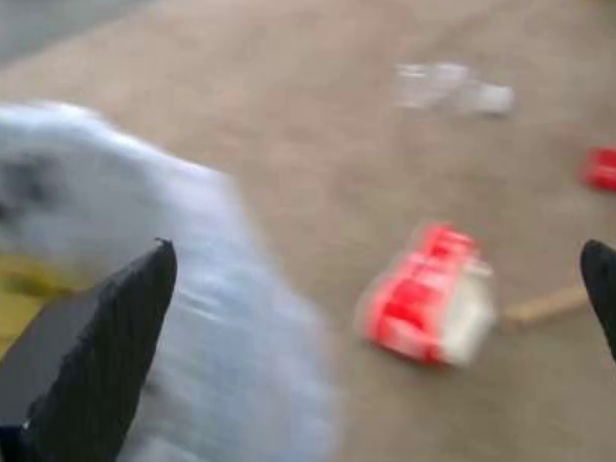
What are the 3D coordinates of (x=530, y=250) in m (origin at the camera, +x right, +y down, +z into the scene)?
(0.275, 0.018, 0.589)

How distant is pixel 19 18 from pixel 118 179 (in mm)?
1121

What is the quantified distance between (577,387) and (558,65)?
0.47 m

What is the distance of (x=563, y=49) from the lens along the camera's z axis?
2.676ft

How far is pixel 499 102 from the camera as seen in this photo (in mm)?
729

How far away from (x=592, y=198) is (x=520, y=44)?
0.30 meters

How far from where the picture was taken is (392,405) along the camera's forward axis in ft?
1.65

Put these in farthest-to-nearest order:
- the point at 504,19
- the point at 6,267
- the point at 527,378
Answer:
the point at 504,19
the point at 527,378
the point at 6,267

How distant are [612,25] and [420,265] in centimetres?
58.3

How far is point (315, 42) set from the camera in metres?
0.92

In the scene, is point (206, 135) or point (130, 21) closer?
point (206, 135)

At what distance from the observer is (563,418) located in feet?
1.54

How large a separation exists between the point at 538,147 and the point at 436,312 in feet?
1.01

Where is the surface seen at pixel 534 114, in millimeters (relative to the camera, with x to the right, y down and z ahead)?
(346, -134, 731)

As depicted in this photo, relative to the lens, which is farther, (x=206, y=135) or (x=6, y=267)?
(x=206, y=135)

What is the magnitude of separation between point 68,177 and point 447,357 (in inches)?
15.16

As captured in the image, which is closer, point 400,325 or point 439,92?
point 400,325

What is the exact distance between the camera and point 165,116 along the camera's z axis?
2.773ft

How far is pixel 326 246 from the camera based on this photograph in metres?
0.64

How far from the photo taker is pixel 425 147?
2.365 feet

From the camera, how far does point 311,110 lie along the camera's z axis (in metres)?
0.80

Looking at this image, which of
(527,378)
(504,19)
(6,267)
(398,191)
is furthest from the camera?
(504,19)

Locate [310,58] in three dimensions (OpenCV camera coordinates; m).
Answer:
(0.005, -0.229, 0.887)
